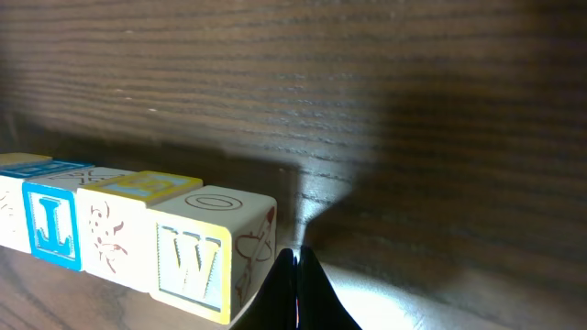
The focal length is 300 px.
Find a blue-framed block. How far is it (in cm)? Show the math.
Location: (49, 202)
Edges: (48, 186), (56, 263)
Apparent span = √((56 − 48)² + (263 − 186)²) = 77 px
Real span ≈ 2.8 cm
Distance = focal length × real span / apparent span = 300 × 2.8 / 77 = 10.9 cm
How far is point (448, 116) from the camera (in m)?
0.080
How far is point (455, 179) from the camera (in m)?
0.082
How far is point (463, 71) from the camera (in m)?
0.077
